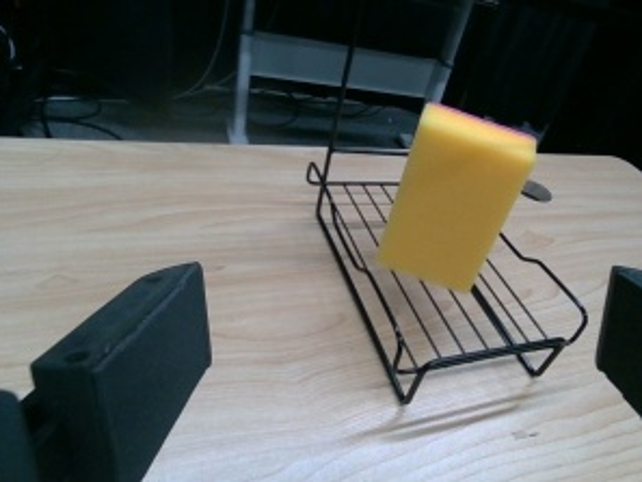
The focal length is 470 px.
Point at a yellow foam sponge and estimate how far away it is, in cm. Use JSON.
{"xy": [472, 156], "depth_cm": 26.5}
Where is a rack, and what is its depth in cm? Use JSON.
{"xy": [439, 329], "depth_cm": 34.5}
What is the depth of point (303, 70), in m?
1.635
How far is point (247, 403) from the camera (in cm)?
26.5
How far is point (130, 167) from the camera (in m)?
0.400
